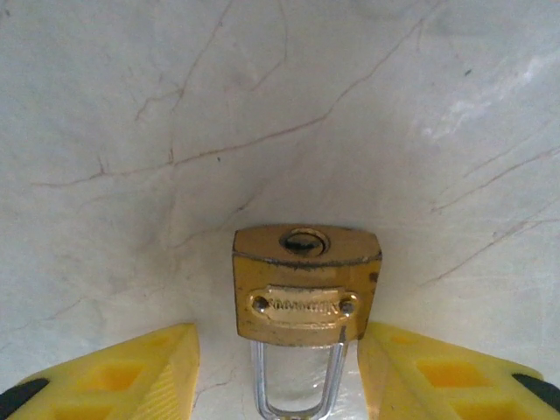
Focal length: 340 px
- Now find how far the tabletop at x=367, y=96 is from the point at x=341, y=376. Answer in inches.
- 3.3 in
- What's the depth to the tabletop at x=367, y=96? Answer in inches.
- 2.4 in
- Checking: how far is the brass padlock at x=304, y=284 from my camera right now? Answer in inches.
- 2.7 in
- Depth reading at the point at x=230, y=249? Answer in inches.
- 3.1 in
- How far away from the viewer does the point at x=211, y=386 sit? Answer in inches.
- 4.3 in
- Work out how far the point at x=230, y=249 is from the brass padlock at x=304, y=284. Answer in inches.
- 0.8 in
